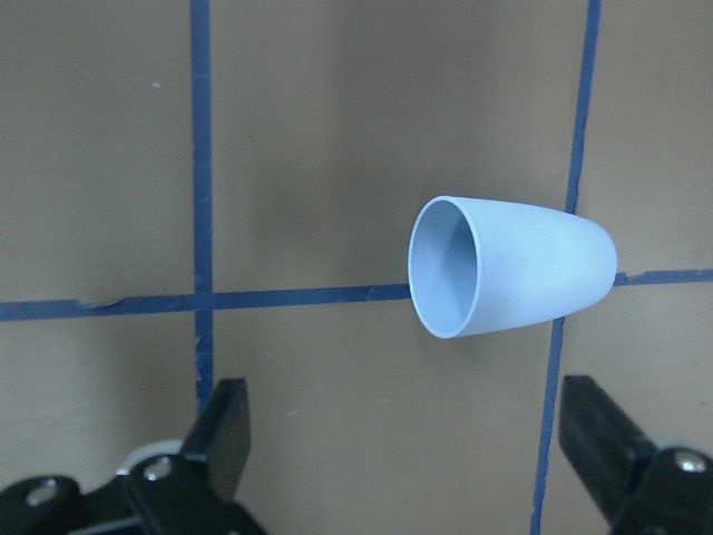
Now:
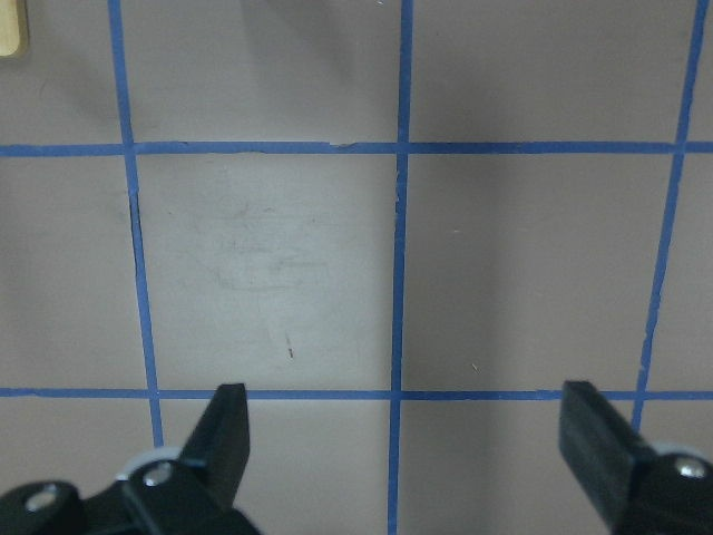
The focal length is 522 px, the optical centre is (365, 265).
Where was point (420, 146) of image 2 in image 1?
[231, 298]
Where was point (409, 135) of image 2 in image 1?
[213, 283]
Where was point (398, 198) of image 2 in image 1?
[200, 376]
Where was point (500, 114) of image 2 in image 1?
[346, 250]
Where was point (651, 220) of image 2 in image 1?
[535, 372]
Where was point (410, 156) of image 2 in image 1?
[216, 313]
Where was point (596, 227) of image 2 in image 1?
[474, 388]
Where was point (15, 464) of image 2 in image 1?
out of view
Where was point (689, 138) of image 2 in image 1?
hidden
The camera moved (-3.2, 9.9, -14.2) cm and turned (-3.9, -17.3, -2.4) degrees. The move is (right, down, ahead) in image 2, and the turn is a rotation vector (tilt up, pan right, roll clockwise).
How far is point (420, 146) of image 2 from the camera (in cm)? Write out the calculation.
Same point in image 1: (231, 298)
Lens distortion: small
Without the rotation = (231, 298) rotated by (3.9, 17.3, 2.4) degrees = (391, 260)
Disparity in y = 260 - 146 = 114 px
Pixels from centre = 260 - 265 = -5 px
Depth = (focal length * move down - pixels from centre * move ahead) / disparity = (522 * 9.9 - (-5) * (-14.2)) / 114 = (5167.8 - 71) / 114 = 5096.8 / 114 = 44.7 cm
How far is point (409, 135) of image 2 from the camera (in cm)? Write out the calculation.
Same point in image 1: (213, 283)
Lens distortion: small
Without the rotation = (213, 283) rotated by (3.9, 17.3, 2.4) degrees = (375, 244)
Disparity in y = 244 - 135 = 109 px
Pixels from centre = 244 - 265 = -21 px
Depth = (focal length * move down - pixels from centre * move ahead) / disparity = (522 * 9.9 - (-21) * (-14.2)) / 109 = (5167.8 - 298.2) / 109 = 4869.6 / 109 = 44.7 cm
